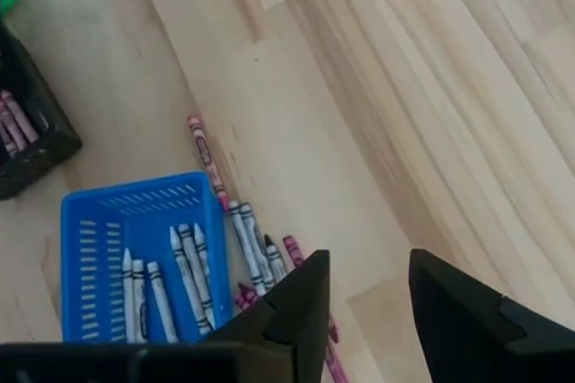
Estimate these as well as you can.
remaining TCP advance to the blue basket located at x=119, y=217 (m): 0.19
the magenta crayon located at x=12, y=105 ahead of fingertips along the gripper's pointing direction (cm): 26
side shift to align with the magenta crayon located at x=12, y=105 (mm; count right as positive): -313
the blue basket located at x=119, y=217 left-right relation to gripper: left
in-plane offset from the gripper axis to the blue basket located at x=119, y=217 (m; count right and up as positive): -0.19, -0.07
